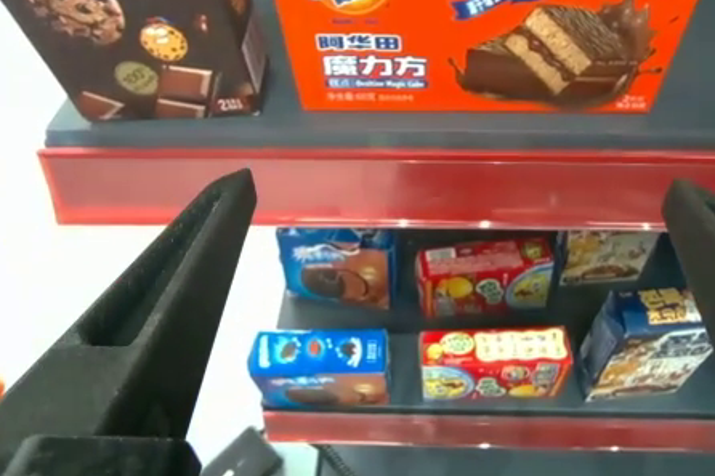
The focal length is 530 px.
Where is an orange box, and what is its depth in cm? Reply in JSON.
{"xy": [489, 16], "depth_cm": 20.2}
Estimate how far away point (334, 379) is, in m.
0.510
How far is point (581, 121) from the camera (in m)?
0.234
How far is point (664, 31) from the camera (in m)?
0.206
